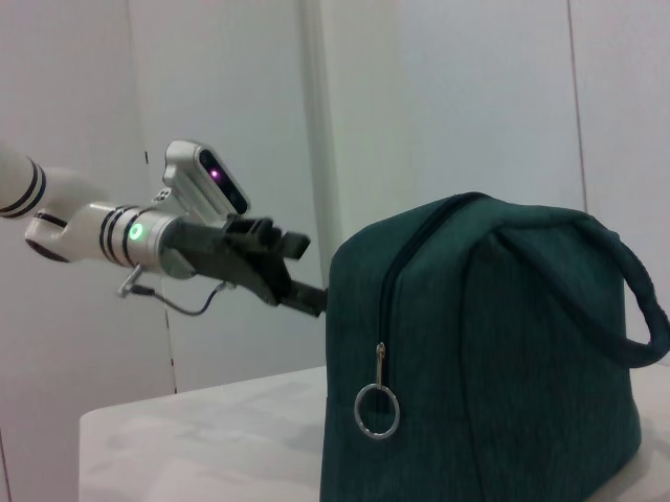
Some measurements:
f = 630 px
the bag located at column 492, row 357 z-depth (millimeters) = 357
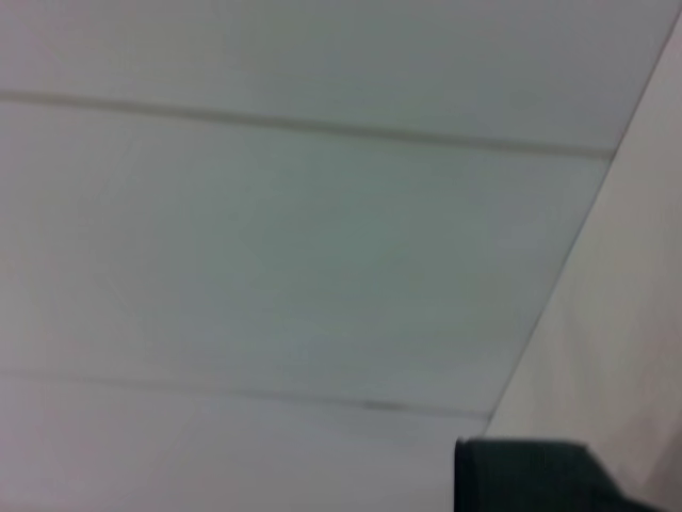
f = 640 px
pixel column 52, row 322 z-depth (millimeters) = 659
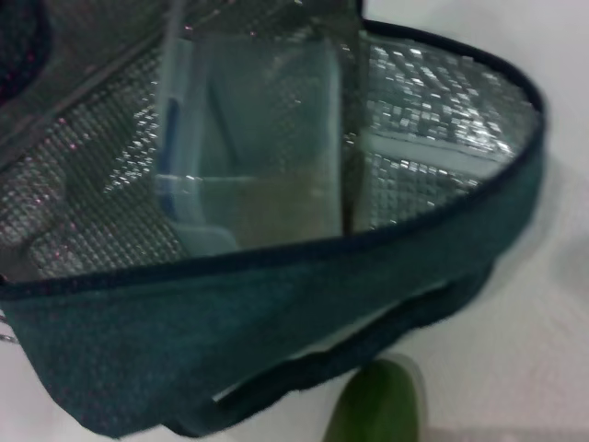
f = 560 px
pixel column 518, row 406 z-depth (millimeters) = 276
